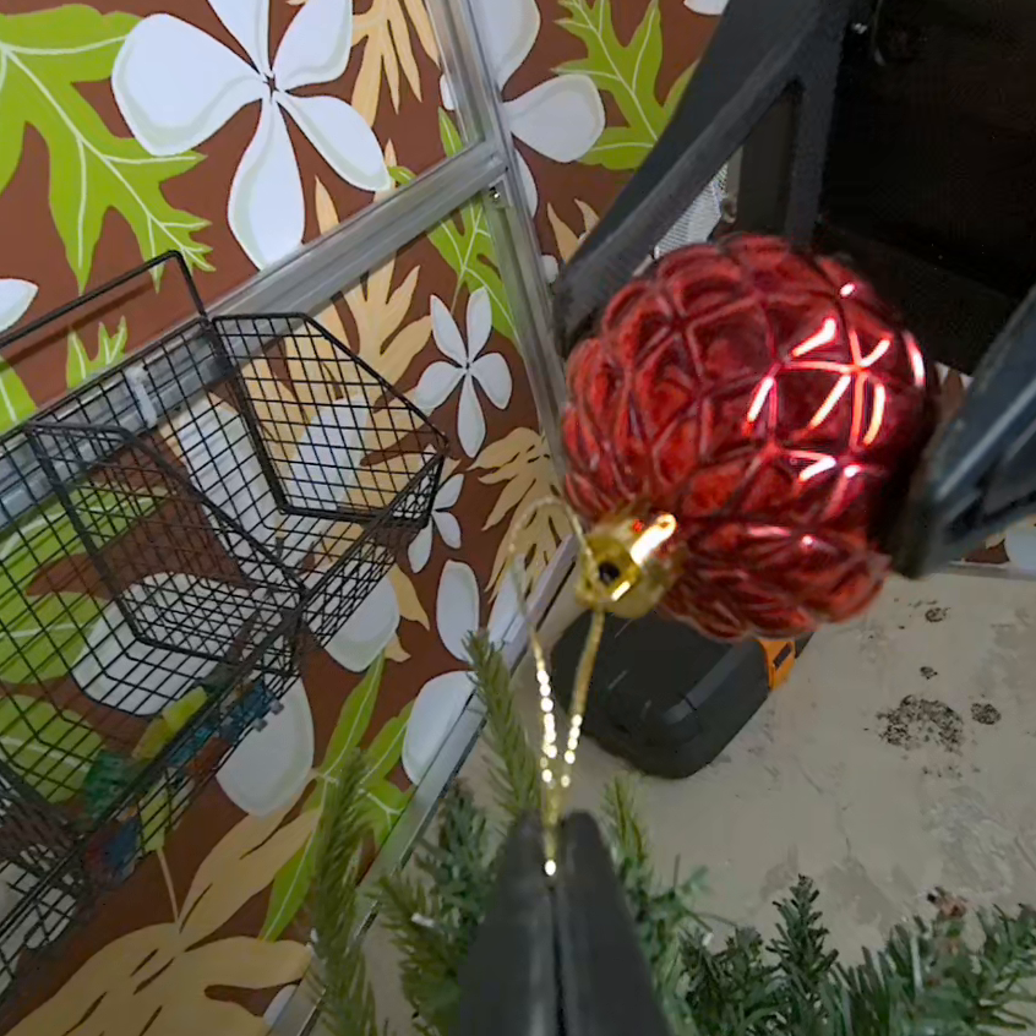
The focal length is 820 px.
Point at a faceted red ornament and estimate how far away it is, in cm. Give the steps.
Pixel: (747, 419)
Edge pixels: (681, 618), (795, 249)
Apparent span = √((795 - 681)² + (618 - 249)²) = 386 px
Physical span ≈ 4.9 cm
Distance from the camera = focal length · physical span / apparent span = 820 · 4.9 / 386 = 10.4 cm
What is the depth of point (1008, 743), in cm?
56.1
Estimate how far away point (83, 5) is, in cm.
43.6
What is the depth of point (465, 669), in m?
0.751
